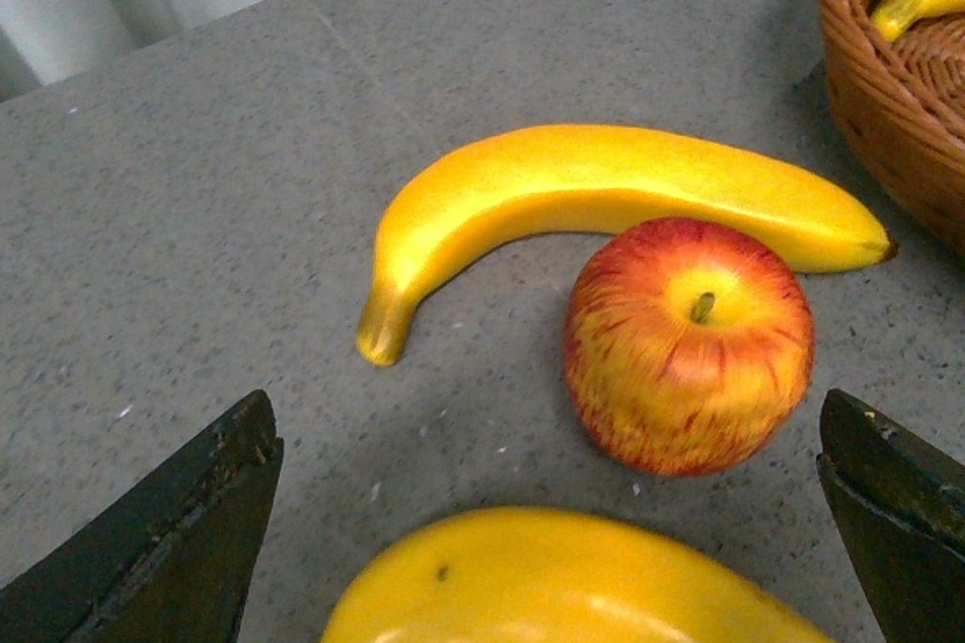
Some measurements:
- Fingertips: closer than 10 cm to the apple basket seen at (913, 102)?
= No
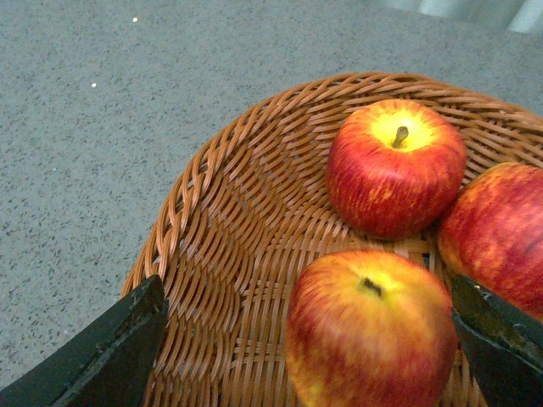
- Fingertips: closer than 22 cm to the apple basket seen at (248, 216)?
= Yes
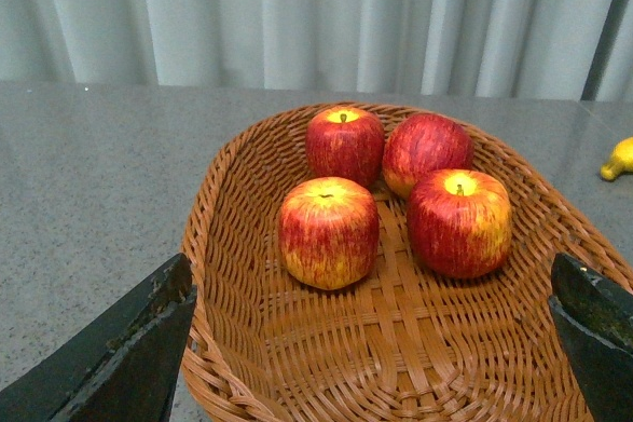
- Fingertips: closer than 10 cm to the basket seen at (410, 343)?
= No
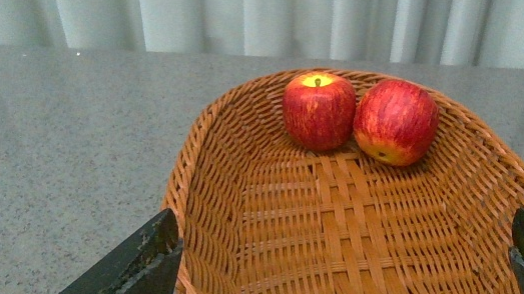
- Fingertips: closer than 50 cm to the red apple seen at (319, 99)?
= Yes
